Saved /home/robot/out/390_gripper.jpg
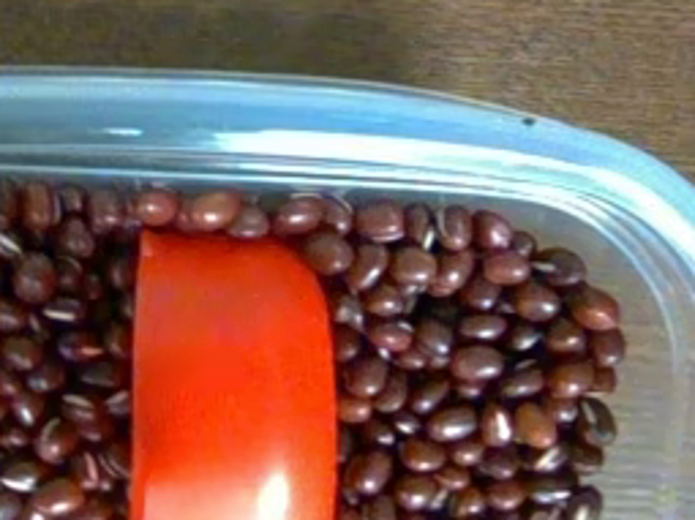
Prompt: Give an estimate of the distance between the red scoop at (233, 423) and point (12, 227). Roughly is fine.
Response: 0.04 m

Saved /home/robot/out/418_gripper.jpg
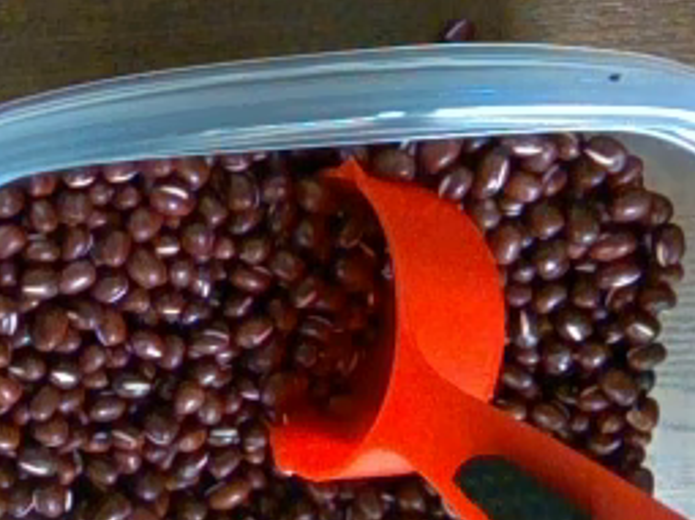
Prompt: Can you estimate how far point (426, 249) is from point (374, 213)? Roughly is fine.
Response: 0.02 m

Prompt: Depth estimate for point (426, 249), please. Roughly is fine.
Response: 0.15 m

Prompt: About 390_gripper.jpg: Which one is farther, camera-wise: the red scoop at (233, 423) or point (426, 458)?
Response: Point (426, 458)

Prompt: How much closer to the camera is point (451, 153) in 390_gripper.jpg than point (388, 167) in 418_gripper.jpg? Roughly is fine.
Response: 0.05 m

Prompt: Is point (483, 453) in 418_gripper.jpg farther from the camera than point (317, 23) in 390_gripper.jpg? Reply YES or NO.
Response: NO

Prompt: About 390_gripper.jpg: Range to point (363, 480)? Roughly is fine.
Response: 0.14 m

